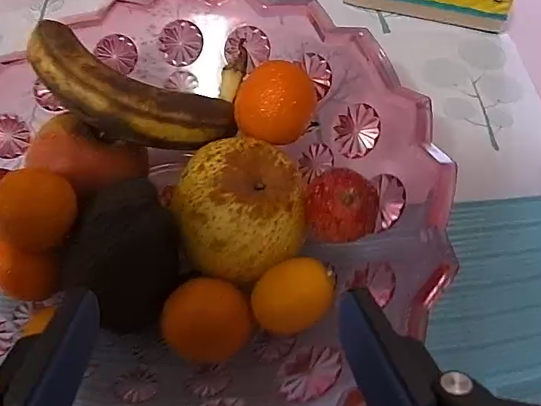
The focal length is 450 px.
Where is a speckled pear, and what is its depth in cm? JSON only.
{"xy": [242, 211], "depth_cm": 18.3}
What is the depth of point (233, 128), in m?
0.233
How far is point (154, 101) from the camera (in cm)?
20.8
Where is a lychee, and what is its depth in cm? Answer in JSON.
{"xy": [341, 204], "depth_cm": 18.0}
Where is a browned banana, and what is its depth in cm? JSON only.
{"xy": [129, 101], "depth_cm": 20.4}
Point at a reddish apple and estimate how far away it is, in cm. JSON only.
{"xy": [85, 156], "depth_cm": 21.0}
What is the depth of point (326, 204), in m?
0.183
